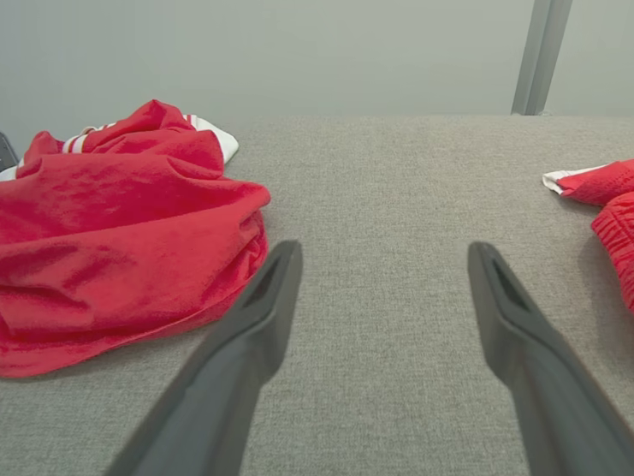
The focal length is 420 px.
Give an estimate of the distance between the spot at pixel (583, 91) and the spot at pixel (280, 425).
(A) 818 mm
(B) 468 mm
(A)
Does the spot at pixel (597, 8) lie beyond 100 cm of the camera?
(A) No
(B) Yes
(A)
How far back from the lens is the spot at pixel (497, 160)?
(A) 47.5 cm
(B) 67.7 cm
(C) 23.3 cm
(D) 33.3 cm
(D)
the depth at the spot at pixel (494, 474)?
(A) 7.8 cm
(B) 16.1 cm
(B)
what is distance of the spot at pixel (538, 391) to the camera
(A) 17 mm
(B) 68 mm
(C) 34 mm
(B)
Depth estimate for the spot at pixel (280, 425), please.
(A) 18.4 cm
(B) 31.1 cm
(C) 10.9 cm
(A)
